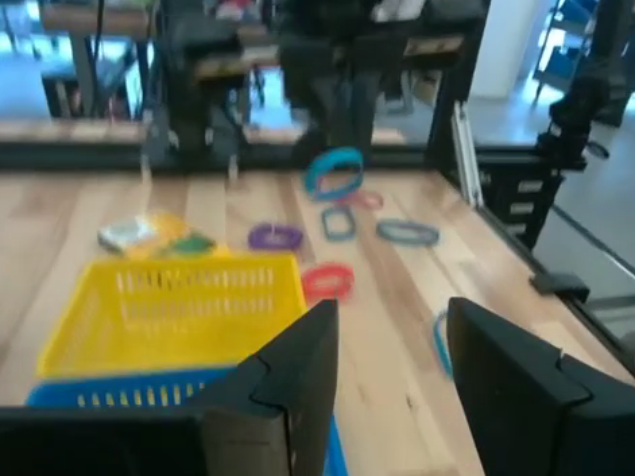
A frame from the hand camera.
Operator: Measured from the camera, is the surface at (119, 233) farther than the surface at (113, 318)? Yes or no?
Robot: yes
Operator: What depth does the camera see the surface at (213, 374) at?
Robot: 25.8 cm
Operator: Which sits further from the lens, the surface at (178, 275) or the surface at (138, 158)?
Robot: the surface at (138, 158)
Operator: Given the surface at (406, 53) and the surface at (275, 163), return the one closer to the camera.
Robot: the surface at (406, 53)
